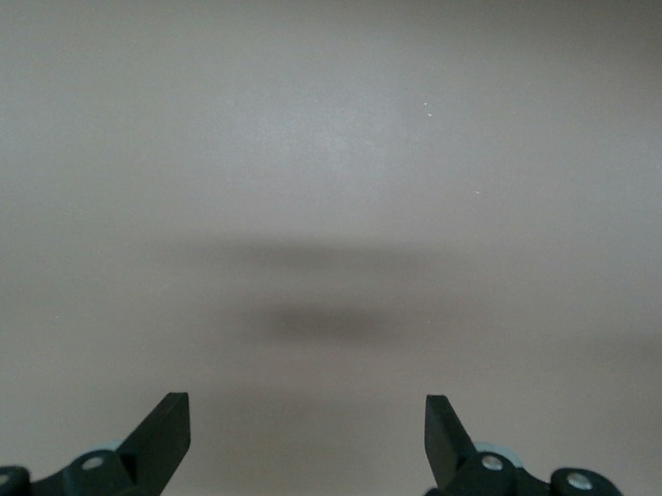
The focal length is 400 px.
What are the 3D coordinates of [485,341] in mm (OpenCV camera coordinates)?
(180, 105, 475)

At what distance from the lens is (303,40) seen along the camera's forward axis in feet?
1.39

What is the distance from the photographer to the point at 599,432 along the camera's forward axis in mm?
491

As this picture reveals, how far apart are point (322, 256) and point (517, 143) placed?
0.820 ft

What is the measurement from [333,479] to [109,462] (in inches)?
18.49

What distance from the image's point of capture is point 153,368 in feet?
1.56

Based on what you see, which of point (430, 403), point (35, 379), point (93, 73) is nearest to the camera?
point (430, 403)

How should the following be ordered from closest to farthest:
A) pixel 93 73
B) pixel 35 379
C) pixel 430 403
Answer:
pixel 430 403 < pixel 93 73 < pixel 35 379

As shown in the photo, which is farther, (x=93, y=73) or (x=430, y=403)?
(x=93, y=73)

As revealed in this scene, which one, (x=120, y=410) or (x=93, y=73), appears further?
(x=120, y=410)

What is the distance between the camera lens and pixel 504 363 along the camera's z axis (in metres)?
0.48

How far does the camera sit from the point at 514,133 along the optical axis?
438 mm

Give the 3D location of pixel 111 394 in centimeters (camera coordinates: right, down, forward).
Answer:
(-26.7, 16.9, 47.8)

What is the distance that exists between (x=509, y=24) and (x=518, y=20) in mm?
11

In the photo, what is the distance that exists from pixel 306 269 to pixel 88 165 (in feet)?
0.87

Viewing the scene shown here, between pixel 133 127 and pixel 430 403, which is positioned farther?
pixel 133 127

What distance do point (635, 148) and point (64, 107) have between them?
0.63 m

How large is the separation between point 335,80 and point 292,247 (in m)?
0.19

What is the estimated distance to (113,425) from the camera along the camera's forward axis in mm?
497

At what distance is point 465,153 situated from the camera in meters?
0.44

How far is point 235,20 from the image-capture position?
1.375ft

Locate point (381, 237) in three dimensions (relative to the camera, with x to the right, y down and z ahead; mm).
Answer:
(54, -18, 455)

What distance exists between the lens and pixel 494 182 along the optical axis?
0.45 metres
